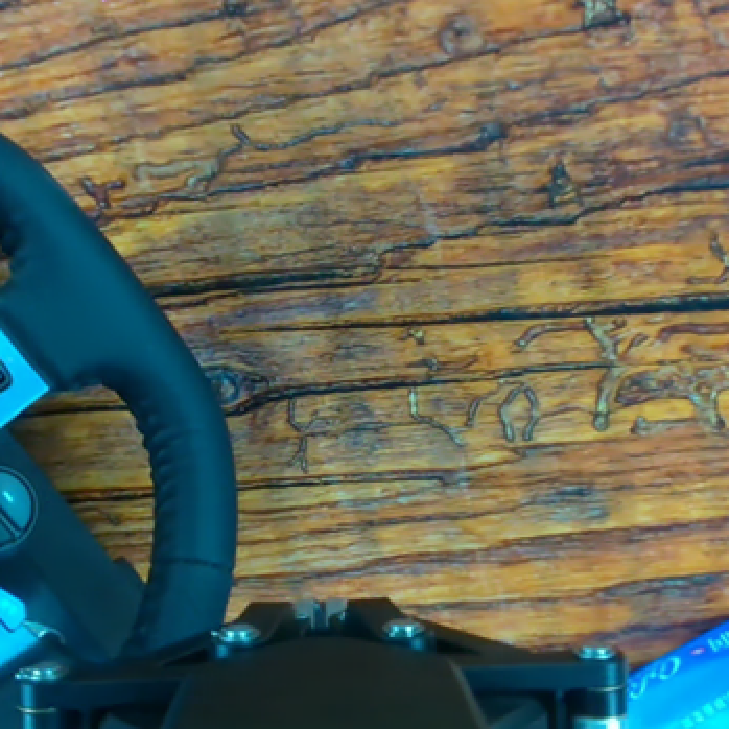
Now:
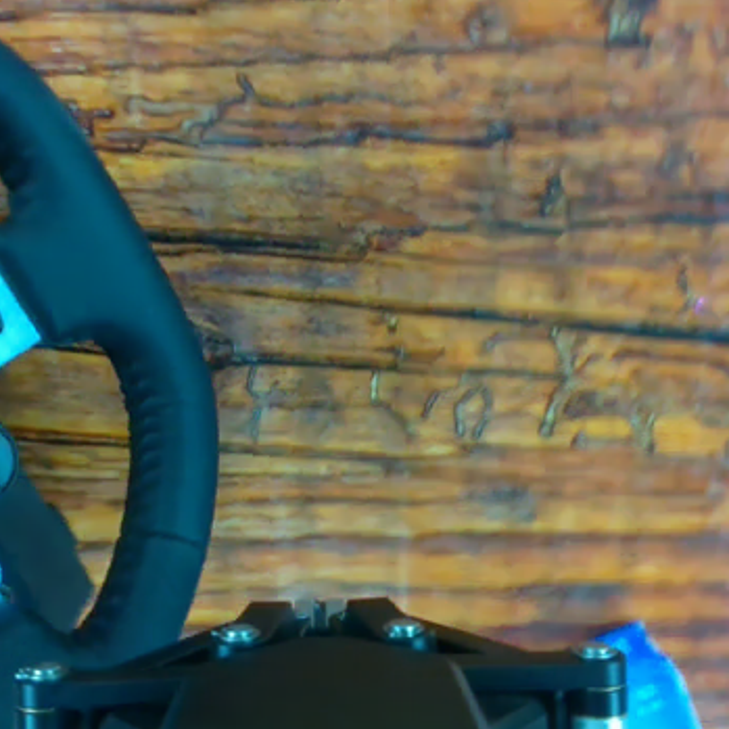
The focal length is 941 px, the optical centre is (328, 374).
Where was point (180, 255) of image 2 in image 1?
[204, 303]
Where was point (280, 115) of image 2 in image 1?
[276, 156]
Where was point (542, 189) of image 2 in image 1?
[546, 180]
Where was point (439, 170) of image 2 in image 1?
[438, 180]
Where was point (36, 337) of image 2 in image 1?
[44, 386]
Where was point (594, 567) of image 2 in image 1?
[683, 558]
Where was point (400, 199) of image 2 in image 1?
[404, 215]
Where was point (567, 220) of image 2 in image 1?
[579, 206]
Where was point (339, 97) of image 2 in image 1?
[329, 129]
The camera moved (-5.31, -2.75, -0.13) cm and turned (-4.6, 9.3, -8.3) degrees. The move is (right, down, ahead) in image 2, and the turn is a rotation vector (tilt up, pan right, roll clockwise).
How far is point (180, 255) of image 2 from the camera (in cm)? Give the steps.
In image 1: (204, 303)
Lens distortion: small
With the camera's turn undone = (204, 303) rotated by (4.6, -9.3, 8.3) degrees = (60, 193)
Parallax in x = 60 - 180 = -120 px
Pixels from centre = 60 - 328 = -268 px
Depth = (focal length × move right - pixels from centre × move ahead) / parallax = (941 × (-5.31) - (-268) × (-0.13)) / (-120) = (-4996.71 - 34.84) / (-120) = -5031.55 / (-120) = 41.9 cm
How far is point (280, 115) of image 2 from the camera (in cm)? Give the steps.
In image 1: (276, 156)
Lens distortion: small
With the camera's turn undone = (276, 156) rotated by (4.6, -9.3, 8.3) degrees = (157, 53)
Parallax in x = 157 - 280 = -123 px
Pixels from centre = 157 - 328 = -171 px
Depth = (focal length × move right - pixels from centre × move ahead) / parallax = (941 × (-5.31) - (-171) × (-0.13)) / (-123) = (-4996.71 - 22.23) / (-123) = -5018.94 / (-123) = 40.8 cm
